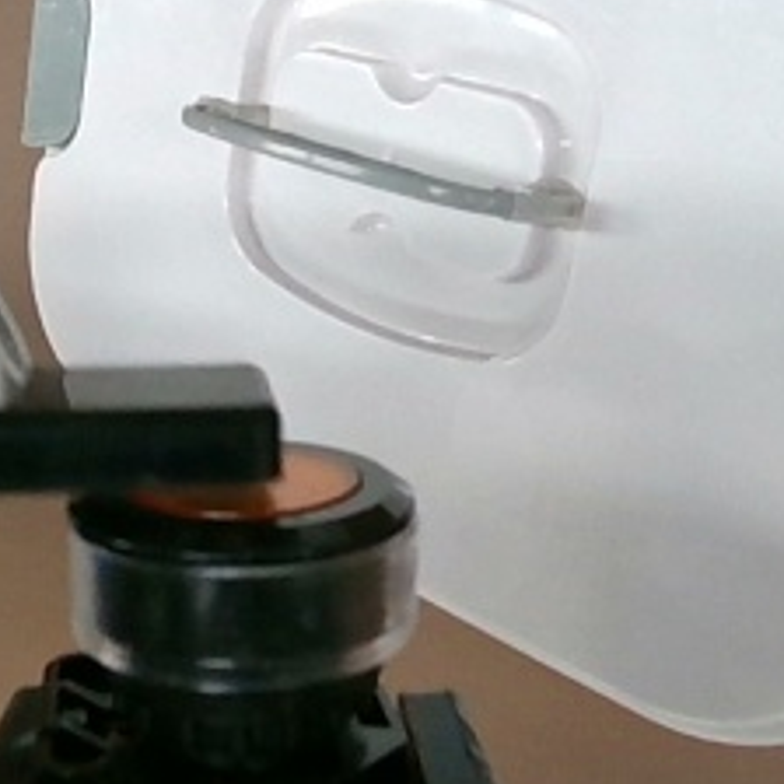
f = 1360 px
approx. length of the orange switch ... 0.03 metres.
